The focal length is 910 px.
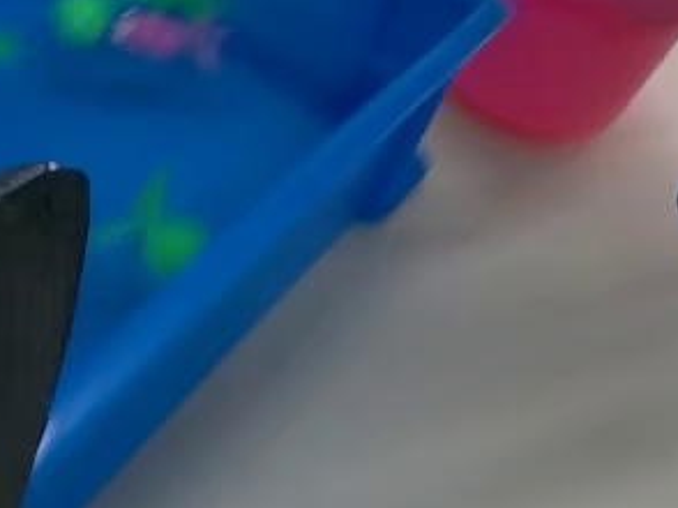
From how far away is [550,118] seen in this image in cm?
35.4

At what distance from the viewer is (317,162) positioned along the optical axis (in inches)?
8.72

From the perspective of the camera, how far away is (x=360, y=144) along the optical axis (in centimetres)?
23.1

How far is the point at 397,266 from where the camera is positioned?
29.6cm

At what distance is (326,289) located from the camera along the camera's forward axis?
28.2cm

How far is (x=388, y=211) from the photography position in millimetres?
305

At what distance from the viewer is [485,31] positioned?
0.875 feet

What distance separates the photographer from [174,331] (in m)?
0.182

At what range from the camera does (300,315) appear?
27.3 centimetres
